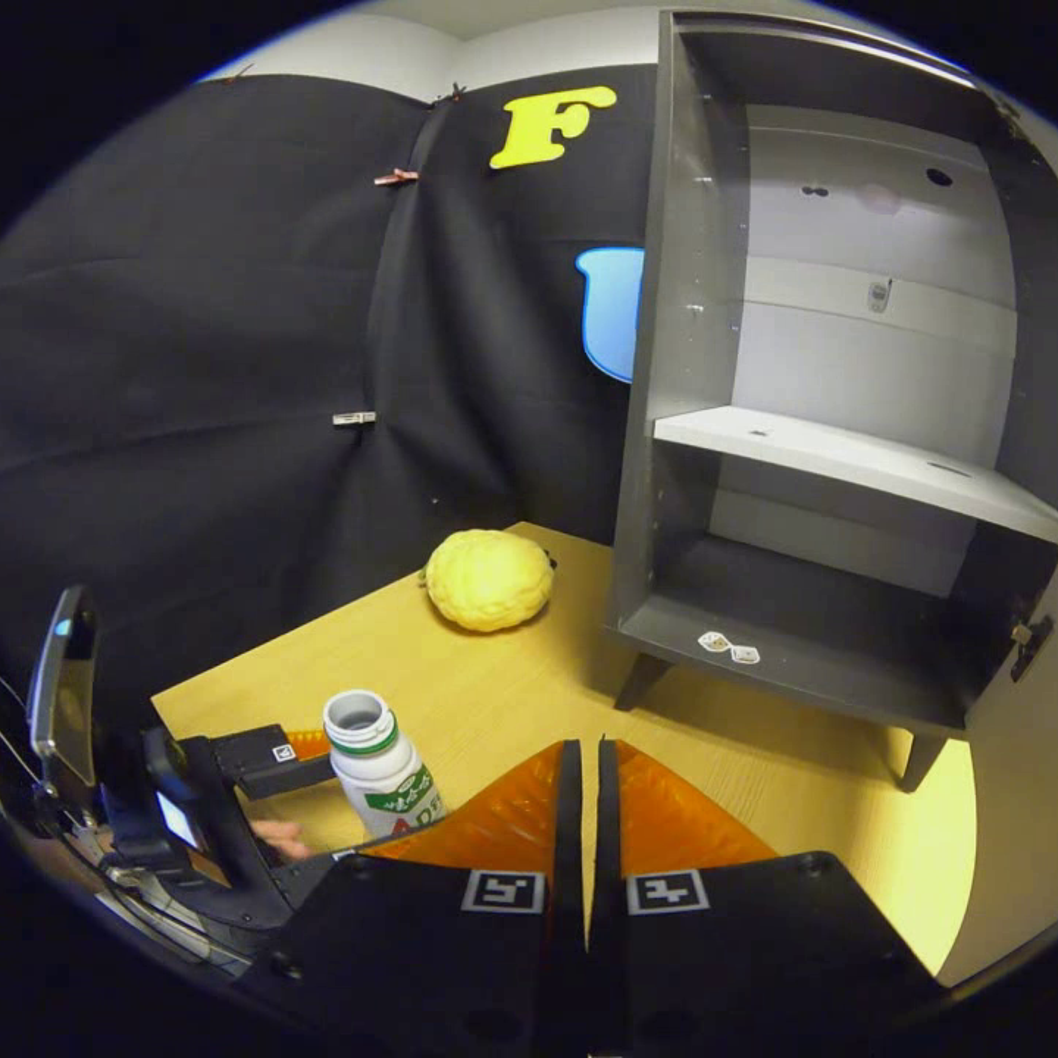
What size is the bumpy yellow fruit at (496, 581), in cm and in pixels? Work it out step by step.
True span: about 18.3 cm
Edge pixels: (423, 581), (551, 581)
Span in pixels = 551 - 423 = 128 px
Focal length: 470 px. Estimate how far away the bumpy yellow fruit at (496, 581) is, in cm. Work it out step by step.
Distance = focal length * true span / span in pixels = 470 * 18.3 / 128 = 67.2 cm
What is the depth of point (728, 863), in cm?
7.0
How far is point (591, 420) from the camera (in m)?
0.865
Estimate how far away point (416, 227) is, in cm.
81.9
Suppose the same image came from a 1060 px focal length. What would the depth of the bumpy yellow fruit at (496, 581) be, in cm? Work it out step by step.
Distance = focal length * true span / span in pixels = 1060 * 18.3 / 128 = 151.5 cm
